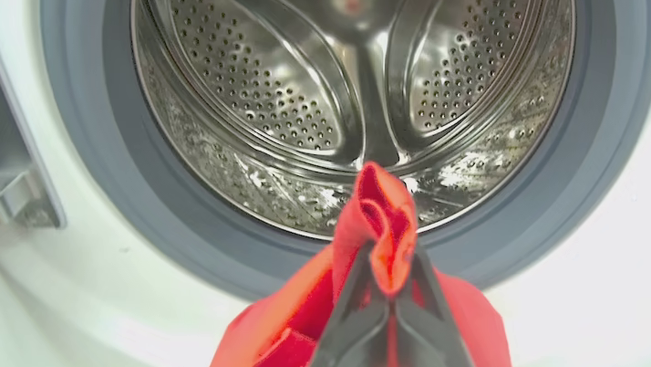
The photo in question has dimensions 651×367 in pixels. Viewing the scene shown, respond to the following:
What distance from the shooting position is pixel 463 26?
0.630 m

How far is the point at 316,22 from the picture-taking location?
62.1 centimetres

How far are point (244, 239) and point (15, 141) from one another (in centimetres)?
15.7

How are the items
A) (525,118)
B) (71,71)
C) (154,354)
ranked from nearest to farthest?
(71,71) < (154,354) < (525,118)

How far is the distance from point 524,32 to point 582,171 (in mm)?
421

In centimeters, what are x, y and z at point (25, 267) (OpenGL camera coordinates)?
(-19.7, -5.6, -32.2)

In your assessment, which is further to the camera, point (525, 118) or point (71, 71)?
point (525, 118)

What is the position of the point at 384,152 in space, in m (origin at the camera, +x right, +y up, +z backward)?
(0.093, 0.049, -0.715)

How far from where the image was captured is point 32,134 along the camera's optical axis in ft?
0.933

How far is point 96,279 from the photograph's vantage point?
0.341 metres

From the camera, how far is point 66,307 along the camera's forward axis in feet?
1.104

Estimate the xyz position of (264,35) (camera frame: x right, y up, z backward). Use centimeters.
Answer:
(-7.9, 19.8, -64.3)

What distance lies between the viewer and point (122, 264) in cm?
33.3

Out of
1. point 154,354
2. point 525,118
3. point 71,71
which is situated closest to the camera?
point 71,71

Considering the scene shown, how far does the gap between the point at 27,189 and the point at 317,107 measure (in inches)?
17.65

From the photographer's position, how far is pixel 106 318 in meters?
0.350

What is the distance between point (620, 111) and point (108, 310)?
379 millimetres

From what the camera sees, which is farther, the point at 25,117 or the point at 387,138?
the point at 387,138

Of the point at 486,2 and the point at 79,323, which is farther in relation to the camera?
the point at 486,2

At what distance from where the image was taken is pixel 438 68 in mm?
657

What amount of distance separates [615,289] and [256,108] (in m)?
0.541

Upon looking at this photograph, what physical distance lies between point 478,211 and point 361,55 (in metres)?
0.343

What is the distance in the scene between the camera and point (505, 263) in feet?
1.046
